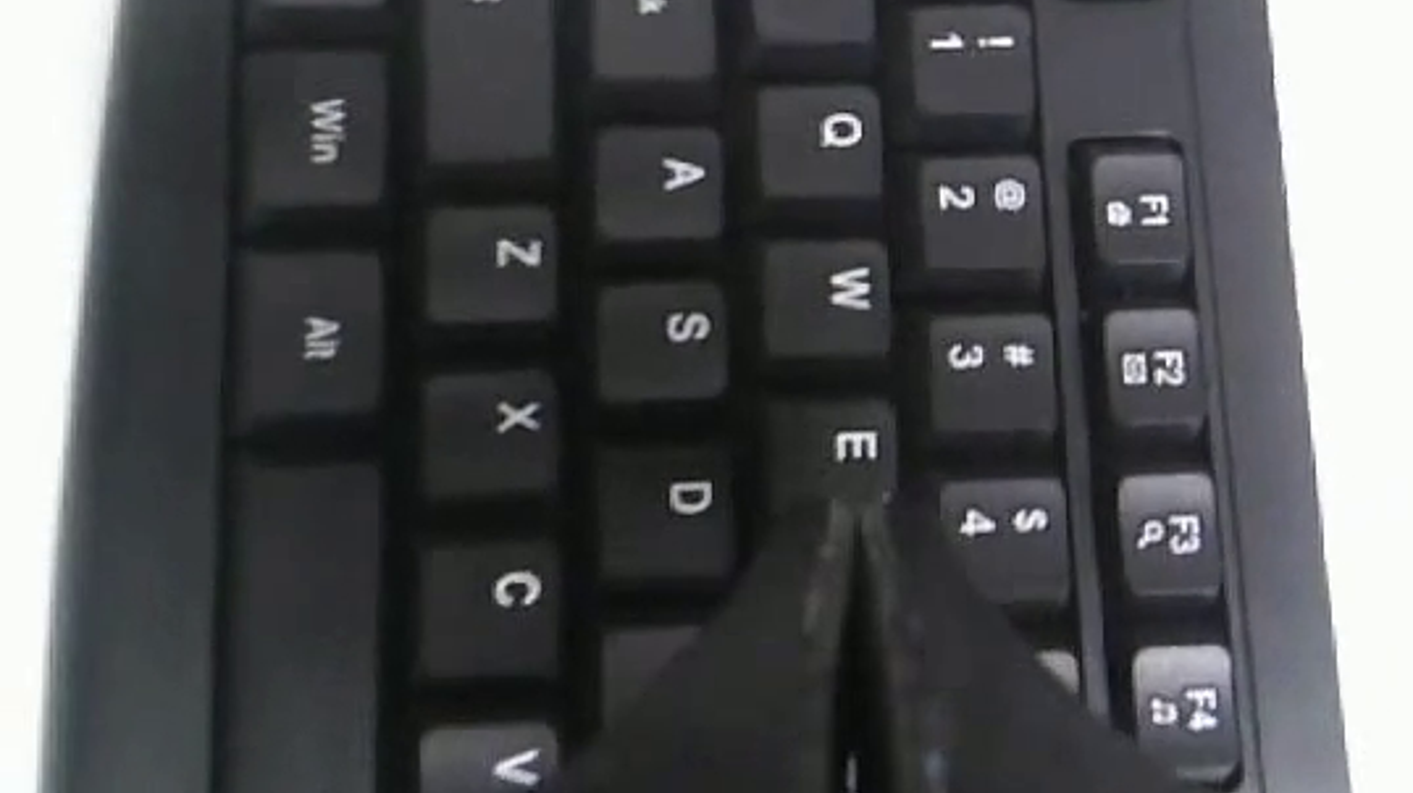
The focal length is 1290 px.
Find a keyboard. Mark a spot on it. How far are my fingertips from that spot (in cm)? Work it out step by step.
Where the fingertips would meet: at (855, 662), depth ≈ 12.0 cm
Keyboard: at (597, 192), depth ≈ 14.9 cm
Ahead = object depth - fingertip depth = 14.9 - 12.0 = 2.9 cm
Right of the fingertips ≈ -2.9 cm
Down from the fingertips ≈ -4.6 cm
Total distance = √(ahead² + right² + down²) = √(2.9² + (-2.9)² + (-4.6)²) = 6.2 cm
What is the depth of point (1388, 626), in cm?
16.6
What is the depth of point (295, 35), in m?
0.152
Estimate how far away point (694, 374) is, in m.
0.147
